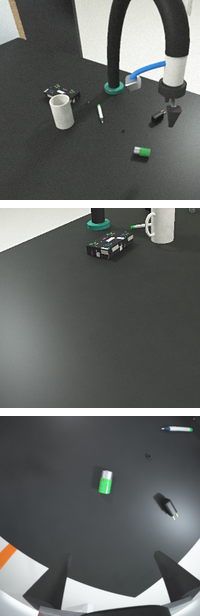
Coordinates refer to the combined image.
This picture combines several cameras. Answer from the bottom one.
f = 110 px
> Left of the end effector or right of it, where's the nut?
right
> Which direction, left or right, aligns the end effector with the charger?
right
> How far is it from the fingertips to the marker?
34.1 cm
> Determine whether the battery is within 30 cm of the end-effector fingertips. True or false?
true
